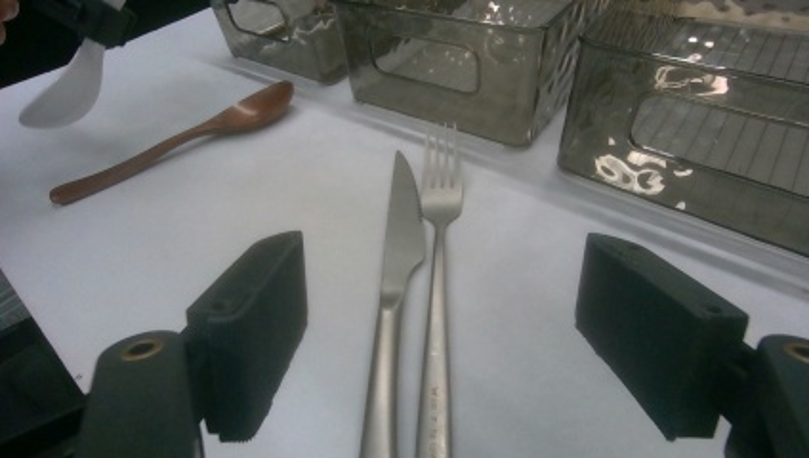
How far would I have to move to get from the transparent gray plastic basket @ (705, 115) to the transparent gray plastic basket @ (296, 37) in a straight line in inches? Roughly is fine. 12 inches
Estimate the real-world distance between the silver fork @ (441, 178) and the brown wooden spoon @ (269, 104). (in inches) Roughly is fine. 6 inches
